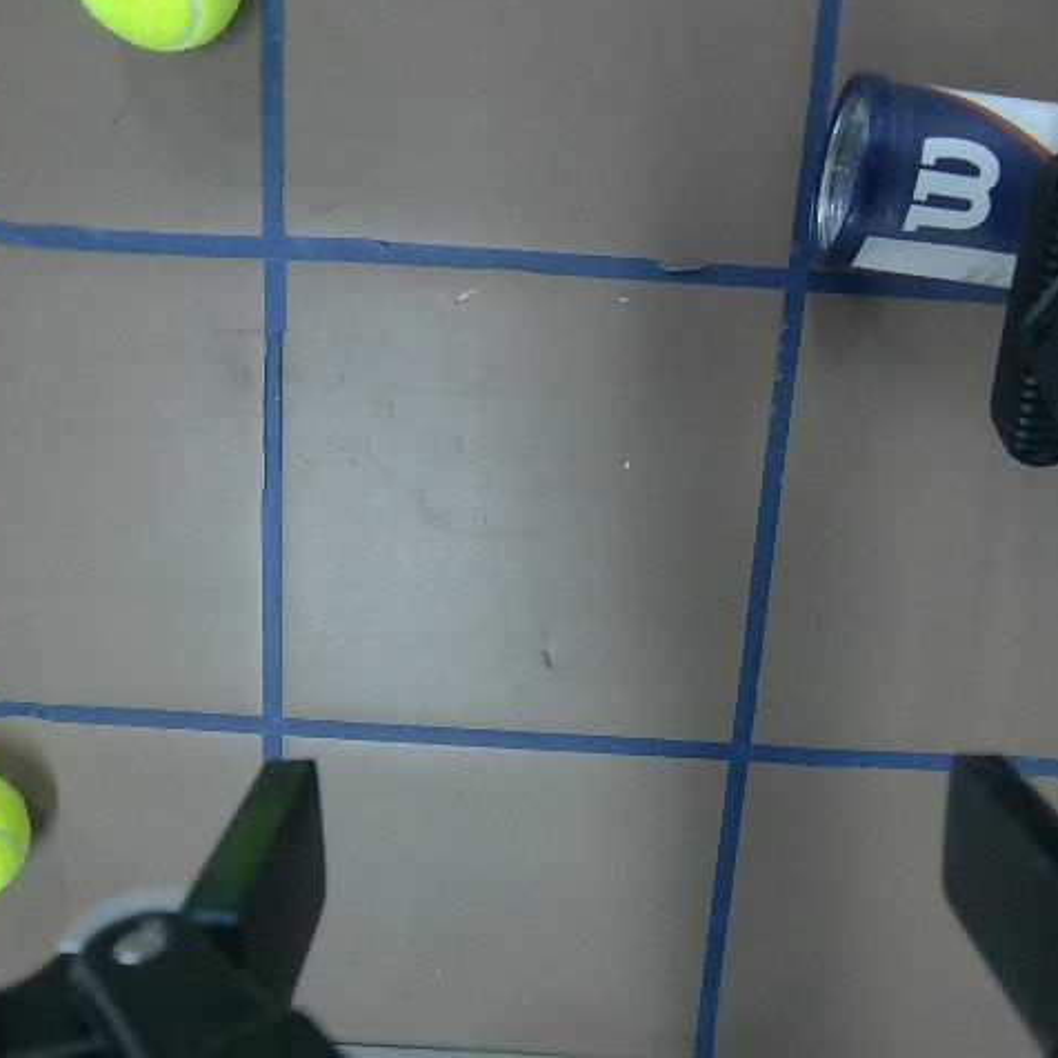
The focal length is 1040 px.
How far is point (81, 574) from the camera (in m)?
0.512
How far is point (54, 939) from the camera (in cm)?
56.3
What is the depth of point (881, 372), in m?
0.491
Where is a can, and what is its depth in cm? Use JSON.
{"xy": [927, 167], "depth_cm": 39.1}
